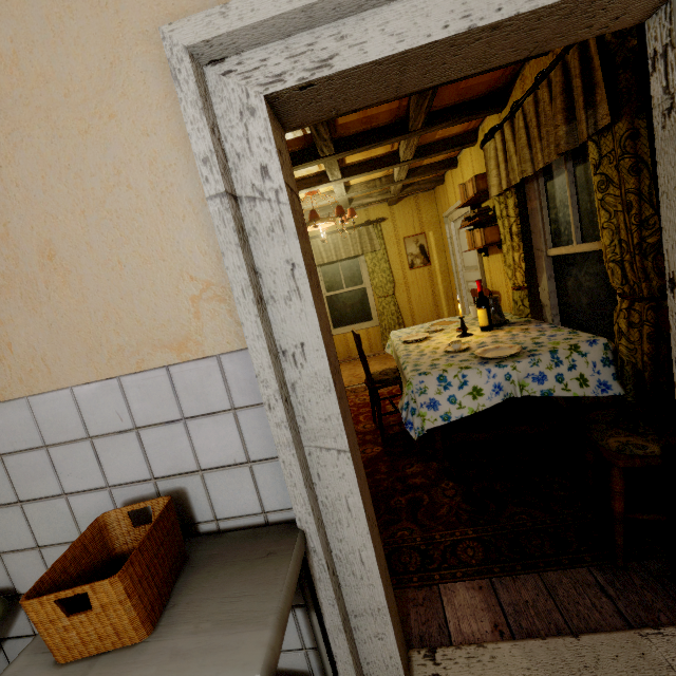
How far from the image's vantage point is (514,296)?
343cm

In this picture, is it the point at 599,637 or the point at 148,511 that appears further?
the point at 599,637

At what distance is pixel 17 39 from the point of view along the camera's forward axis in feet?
3.07

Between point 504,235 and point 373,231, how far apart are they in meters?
3.44

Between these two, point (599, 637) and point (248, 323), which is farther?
point (599, 637)

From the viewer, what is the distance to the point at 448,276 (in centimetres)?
663

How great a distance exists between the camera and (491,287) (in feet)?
14.6

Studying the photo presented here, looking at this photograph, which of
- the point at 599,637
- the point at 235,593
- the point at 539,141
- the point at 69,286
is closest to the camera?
the point at 235,593

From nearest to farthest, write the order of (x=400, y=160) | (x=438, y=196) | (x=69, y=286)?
1. (x=69, y=286)
2. (x=400, y=160)
3. (x=438, y=196)

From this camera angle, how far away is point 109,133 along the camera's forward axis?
96 centimetres

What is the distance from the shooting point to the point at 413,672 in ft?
4.44

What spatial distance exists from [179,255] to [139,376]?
1.35 feet

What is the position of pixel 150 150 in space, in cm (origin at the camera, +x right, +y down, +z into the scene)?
(-53, -53, 96)

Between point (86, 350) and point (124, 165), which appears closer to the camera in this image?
point (124, 165)

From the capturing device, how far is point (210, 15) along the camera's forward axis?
0.83 m

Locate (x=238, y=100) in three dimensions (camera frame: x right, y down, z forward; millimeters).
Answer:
(-268, -637, 908)

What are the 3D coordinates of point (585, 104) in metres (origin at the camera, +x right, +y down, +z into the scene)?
(1.32, -1.25, 1.81)

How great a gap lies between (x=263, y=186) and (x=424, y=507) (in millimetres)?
2207

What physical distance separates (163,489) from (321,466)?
22.0 inches

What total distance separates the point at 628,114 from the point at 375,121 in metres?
1.99

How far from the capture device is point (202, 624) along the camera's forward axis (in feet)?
2.66

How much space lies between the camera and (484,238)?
365 cm

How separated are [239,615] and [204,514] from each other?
0.41m
